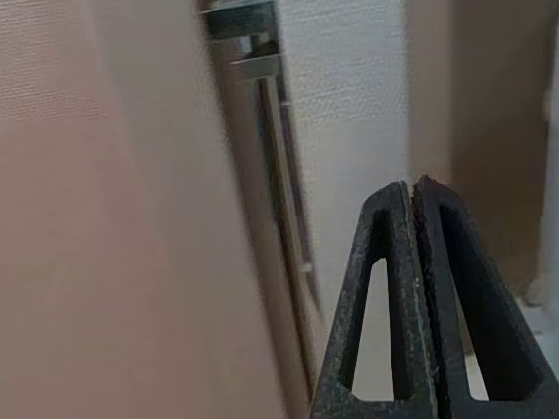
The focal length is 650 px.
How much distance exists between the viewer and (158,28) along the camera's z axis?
196mm

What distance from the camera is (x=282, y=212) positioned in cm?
23.3

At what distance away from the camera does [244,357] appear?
0.278 m

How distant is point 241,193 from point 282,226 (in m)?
0.020

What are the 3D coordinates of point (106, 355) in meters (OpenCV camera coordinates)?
(-0.069, 0.060, 0.269)

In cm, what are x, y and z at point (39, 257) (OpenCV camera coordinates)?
(-8.5, 1.7, 24.0)

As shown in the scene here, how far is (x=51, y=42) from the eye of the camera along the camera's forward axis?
198 mm

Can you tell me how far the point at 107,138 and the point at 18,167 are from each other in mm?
31

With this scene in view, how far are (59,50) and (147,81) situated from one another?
0.026 meters

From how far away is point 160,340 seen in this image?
0.267m

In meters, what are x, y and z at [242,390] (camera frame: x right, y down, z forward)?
(-0.016, 0.081, 0.290)

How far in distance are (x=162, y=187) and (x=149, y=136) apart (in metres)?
0.020

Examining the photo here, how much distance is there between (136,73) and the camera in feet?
0.668

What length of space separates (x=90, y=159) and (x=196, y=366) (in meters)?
0.105

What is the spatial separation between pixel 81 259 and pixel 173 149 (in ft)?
0.189

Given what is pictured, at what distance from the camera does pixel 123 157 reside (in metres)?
0.220

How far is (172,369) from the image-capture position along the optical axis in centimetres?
27.8

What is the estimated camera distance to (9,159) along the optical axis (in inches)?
8.60
